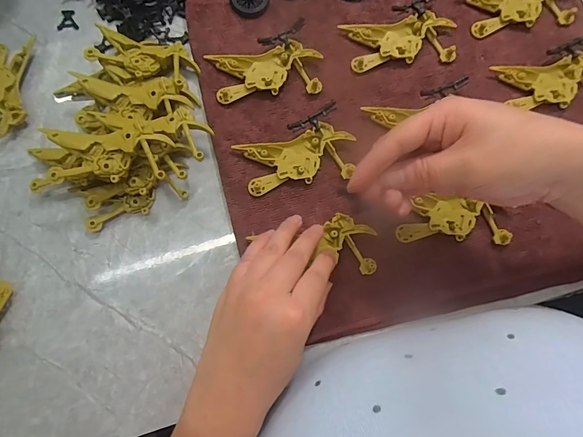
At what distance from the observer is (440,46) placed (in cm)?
36.3

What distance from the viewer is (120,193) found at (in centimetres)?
30.9

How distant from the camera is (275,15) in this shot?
0.362 meters

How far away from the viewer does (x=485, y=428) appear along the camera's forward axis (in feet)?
0.647

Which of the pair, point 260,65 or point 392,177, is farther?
point 260,65

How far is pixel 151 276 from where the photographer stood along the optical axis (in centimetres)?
31.7

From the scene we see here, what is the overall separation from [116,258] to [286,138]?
0.189m

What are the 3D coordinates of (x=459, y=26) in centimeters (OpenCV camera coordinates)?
(16.2, -18.7, 36.9)

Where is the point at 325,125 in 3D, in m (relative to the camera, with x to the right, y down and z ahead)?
(0.030, -0.084, 0.335)

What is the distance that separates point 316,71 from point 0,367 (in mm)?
387

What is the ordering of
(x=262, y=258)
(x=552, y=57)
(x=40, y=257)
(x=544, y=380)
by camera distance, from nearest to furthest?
(x=544, y=380) → (x=262, y=258) → (x=40, y=257) → (x=552, y=57)

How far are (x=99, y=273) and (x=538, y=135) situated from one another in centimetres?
33.5

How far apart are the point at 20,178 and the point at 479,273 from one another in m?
0.426

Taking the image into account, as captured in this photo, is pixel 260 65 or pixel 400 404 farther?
pixel 260 65

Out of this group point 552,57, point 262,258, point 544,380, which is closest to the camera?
point 544,380

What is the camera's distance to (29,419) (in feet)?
0.952

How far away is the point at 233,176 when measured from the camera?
328 millimetres

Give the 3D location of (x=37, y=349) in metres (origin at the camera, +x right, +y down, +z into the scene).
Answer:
(-0.216, 0.111, 0.297)

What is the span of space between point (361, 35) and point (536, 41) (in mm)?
170

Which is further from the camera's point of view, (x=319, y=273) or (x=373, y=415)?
(x=319, y=273)

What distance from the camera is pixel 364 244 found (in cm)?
32.6

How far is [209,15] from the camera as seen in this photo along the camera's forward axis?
0.354 meters

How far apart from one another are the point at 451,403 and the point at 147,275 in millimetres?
246
